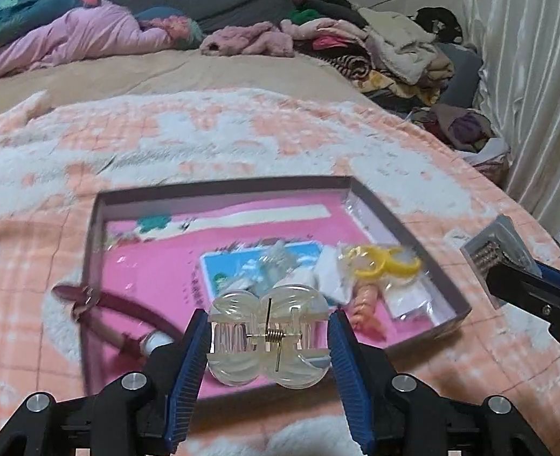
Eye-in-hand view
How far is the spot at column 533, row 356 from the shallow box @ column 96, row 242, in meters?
0.454 metres
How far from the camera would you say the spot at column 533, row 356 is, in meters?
0.258 metres
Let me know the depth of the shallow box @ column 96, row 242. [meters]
0.264 metres
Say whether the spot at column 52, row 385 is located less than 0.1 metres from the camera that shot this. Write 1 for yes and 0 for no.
0
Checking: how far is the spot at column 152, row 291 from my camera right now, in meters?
0.257 metres
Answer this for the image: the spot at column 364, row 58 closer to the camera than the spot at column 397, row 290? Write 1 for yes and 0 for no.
0
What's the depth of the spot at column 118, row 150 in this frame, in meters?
0.444 metres
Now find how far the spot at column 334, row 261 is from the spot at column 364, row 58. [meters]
1.558 metres
